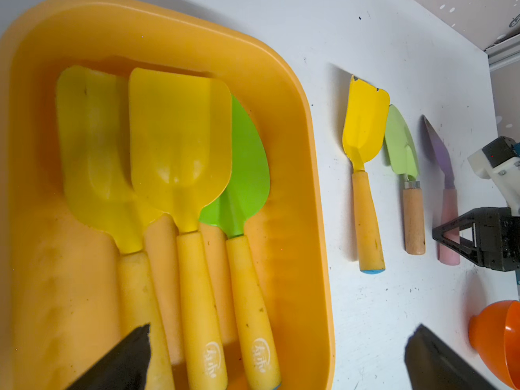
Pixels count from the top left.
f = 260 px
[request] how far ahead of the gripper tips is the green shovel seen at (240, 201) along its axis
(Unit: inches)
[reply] 4.8 in
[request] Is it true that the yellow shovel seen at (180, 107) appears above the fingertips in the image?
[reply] Yes
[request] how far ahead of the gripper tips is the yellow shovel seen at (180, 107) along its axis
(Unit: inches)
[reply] 4.5 in
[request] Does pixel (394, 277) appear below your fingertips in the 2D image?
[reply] No
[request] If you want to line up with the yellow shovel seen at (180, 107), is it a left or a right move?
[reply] Left
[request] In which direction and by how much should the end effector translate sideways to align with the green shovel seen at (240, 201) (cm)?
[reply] Left 3.3 cm
